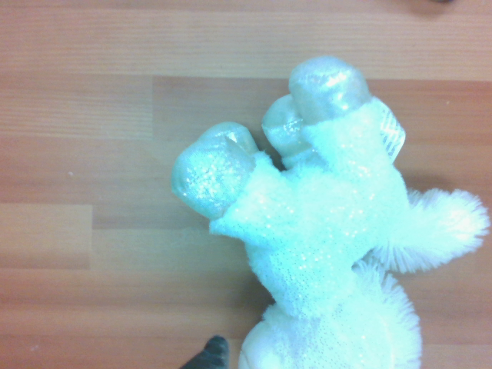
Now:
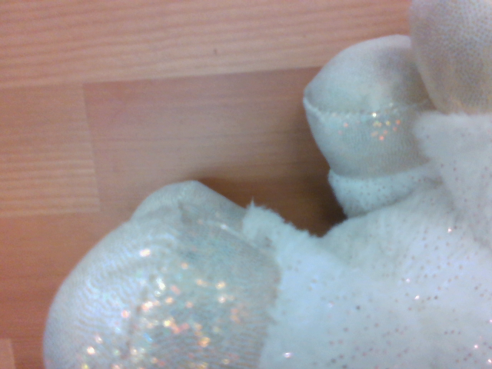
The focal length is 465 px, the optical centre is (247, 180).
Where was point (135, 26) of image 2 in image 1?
[186, 52]
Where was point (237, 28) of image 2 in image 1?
[233, 57]
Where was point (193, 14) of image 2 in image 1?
[213, 49]
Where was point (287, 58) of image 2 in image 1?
[255, 73]
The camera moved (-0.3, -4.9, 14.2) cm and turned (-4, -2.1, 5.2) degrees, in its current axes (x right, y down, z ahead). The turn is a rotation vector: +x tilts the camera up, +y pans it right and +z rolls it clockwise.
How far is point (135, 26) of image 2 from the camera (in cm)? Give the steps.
In image 1: (186, 52)
Lens distortion: small
Corrected for the turn = (186, 52) rotated by (4, 2.1, -5.2) degrees = (189, 23)
Disparity in x = 189 - 135 = 54 px
Pixels from centre = 189 - 247 = -58 px
Depth = (focal length × move right - pixels from centre × move ahead) / disparity = (465 × (-0.3) - (-58) × 14.2) / 54 = (-139.5 - (-823.6)) / 54 = 684.1 / 54 = 12.7 cm
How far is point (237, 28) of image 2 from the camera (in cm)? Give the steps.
In image 1: (233, 57)
Lens distortion: small
Corrected for the turn = (233, 57) rotated by (4, 2.1, -5.2) degrees = (237, 23)
Disparity in y = 23 - 28 = -5 px, too small to triangulate
Depth by eye ≈ 12.4 cm
